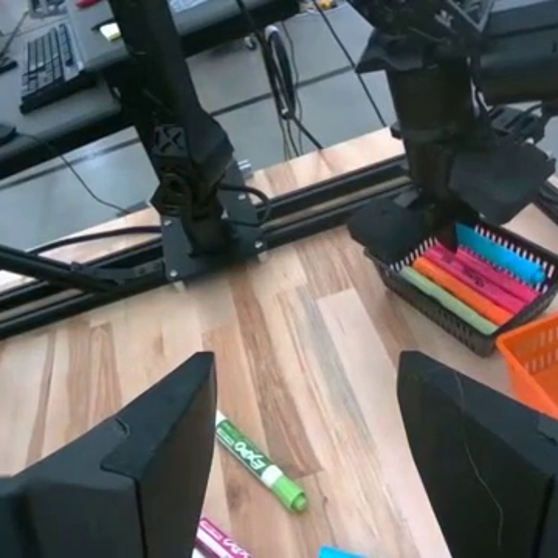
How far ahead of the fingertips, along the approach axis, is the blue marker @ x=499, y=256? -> ~14 inches.
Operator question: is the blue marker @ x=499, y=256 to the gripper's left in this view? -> No.
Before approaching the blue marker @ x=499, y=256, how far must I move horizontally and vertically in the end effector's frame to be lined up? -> Right by 9 inches and down by 4 inches.
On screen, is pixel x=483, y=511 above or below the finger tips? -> Below.
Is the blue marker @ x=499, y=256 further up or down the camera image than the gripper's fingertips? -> Up.
